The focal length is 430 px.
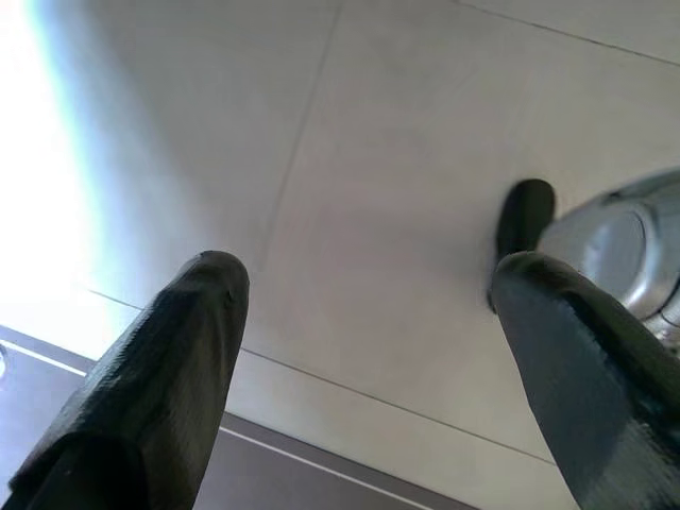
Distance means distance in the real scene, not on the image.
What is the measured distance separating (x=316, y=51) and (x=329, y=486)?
613mm

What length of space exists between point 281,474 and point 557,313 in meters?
0.631

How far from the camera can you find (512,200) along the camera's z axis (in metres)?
0.574

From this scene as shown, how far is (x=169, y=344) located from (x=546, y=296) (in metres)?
0.064

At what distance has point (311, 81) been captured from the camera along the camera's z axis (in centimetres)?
59.8

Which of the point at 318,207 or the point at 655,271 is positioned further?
the point at 318,207

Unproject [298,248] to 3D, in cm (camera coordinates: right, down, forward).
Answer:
(-6.4, -1.2, 61.3)

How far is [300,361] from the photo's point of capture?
625mm

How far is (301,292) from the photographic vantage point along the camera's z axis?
24.25 inches

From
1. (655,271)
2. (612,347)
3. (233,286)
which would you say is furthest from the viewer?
(655,271)

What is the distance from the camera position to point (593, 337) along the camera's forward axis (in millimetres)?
65

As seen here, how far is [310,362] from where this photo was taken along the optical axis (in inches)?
24.53

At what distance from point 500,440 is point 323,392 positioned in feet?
0.853

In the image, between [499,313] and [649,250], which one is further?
[649,250]

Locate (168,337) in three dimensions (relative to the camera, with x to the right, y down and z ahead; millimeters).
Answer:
(-26, 12, 64)

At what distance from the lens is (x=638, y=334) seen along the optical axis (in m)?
0.063

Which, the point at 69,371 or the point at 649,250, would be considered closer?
the point at 649,250

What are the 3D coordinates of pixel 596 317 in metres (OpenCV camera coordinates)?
(0.039, 0.009, 0.067)

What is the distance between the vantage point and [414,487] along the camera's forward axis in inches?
24.08

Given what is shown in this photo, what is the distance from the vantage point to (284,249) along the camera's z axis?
2.017ft

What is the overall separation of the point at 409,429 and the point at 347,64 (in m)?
0.522

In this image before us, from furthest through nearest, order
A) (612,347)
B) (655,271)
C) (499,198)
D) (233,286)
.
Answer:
(499,198) → (655,271) → (233,286) → (612,347)

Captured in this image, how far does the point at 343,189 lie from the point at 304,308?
178 millimetres
